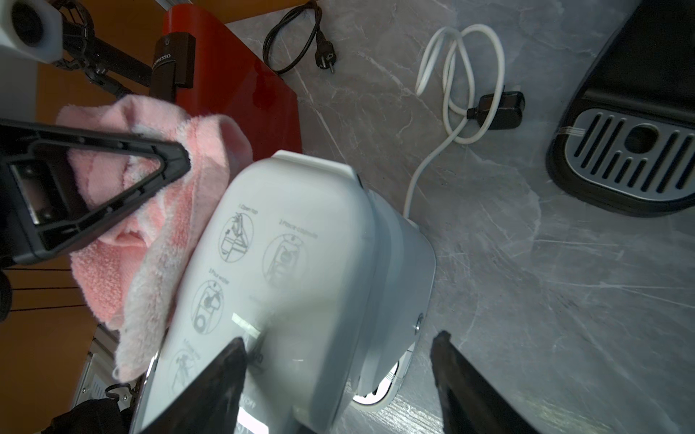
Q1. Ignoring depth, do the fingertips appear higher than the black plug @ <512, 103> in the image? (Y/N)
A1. N

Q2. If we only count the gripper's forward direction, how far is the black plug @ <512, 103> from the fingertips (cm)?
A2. 23.1 cm

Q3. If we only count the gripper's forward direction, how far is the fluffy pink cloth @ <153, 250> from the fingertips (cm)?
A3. 4.2 cm

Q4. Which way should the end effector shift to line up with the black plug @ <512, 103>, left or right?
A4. Right

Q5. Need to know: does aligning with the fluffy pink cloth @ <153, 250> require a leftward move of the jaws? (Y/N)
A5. Y

